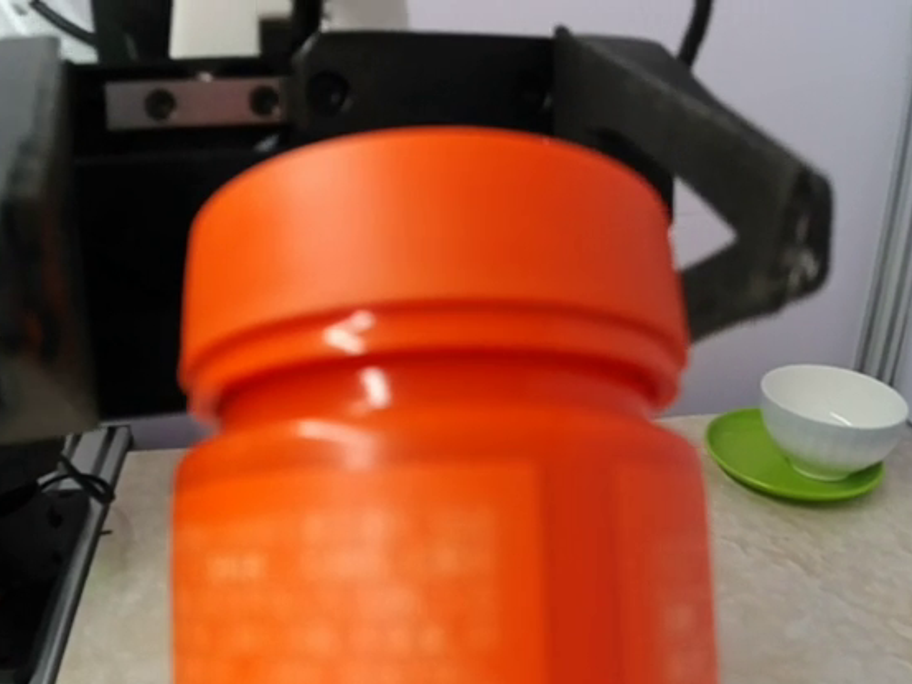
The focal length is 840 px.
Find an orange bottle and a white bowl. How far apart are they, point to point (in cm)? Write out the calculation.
Orange bottle: pixel (444, 564), depth ≈ 5.7 cm
White bowl: pixel (843, 437), depth ≈ 59.4 cm
Gap across the image ≈ 30.1 cm
Depth gap = 59.4 − 5.7 = 53.7 cm
Straight-line distance = √(gap across the image² + depth gap²) = √(30.1² + 53.7²) = 61.6 cm
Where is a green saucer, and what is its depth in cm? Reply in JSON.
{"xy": [741, 445], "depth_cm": 69.8}
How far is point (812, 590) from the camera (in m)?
0.526
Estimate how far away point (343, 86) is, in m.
0.144
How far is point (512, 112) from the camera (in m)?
0.155
